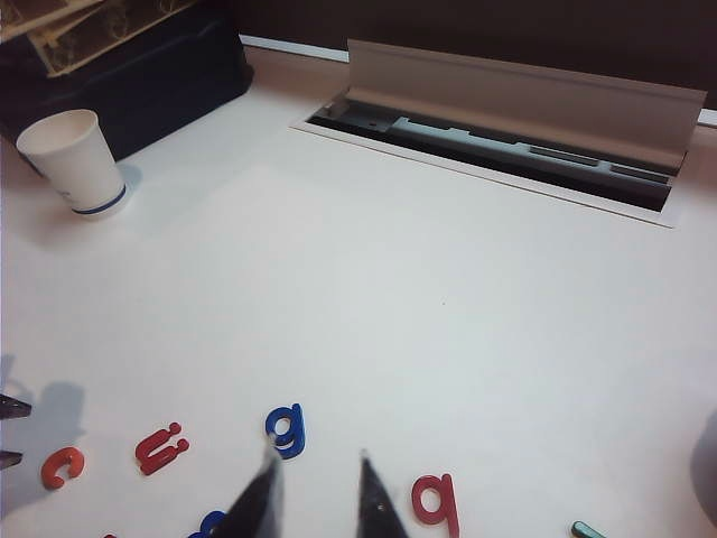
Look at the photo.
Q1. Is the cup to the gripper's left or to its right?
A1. left

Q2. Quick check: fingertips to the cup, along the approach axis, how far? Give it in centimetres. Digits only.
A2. 36.0

